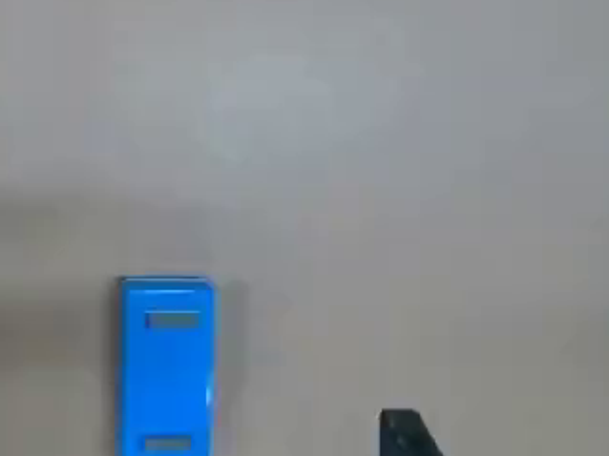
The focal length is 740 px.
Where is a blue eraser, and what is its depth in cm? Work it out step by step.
Pixel: (165, 382)
Edge pixels: (120, 374), (213, 375)
Span in the image = √((213 - 120)² + (375 - 374)²) = 93 px
True span ≈ 5.4 cm
Depth = focal length × true span / span in the image = 740 × 5.4 / 93 = 43.0 cm
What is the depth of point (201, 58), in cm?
45.4
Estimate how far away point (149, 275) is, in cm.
45.2
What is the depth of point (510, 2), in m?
0.47
